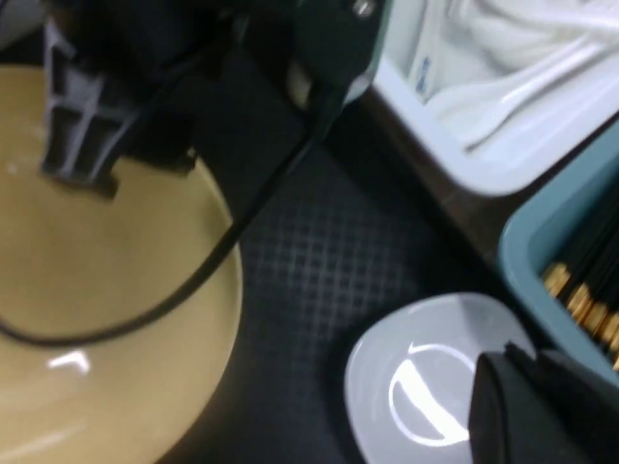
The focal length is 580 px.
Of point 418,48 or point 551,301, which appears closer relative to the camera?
point 551,301

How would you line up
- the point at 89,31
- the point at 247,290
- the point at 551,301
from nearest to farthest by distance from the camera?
the point at 89,31
the point at 551,301
the point at 247,290

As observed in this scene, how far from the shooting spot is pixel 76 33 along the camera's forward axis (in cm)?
18.8

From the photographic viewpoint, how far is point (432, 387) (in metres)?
0.375

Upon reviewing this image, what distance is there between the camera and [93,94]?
205 millimetres

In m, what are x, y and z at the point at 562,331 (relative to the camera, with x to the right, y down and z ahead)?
(0.134, 0.053, 0.310)

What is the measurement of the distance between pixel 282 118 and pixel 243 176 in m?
0.047

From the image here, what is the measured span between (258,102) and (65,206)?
0.452ft

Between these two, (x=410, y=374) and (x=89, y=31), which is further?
(x=410, y=374)

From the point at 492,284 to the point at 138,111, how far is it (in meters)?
0.263

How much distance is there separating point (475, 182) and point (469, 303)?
0.090 metres

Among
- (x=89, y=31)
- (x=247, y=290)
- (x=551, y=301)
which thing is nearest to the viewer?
(x=89, y=31)

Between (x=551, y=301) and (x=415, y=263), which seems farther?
(x=415, y=263)

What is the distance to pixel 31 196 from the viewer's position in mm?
352

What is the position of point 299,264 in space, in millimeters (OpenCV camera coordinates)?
(-7, 21, 380)

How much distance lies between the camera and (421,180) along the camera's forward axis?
39.2cm

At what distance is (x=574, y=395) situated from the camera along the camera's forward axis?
9.0cm

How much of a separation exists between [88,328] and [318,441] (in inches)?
6.26

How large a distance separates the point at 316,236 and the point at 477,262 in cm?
10.8

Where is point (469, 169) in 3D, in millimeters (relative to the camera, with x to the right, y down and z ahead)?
(85, -33, 312)

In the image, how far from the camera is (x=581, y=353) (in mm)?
310

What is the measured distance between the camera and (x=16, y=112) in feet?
1.024

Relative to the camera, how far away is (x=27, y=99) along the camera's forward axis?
303 millimetres
